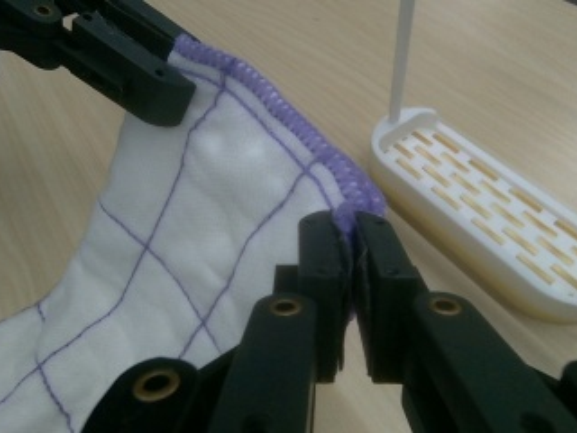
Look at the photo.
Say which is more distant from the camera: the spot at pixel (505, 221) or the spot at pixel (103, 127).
the spot at pixel (103, 127)

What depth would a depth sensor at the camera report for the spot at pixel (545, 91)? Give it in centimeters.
30.2cm

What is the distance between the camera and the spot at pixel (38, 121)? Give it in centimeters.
32.9cm

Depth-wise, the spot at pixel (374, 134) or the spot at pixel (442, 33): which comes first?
the spot at pixel (374, 134)

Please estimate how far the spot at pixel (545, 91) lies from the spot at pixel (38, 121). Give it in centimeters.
41.2cm

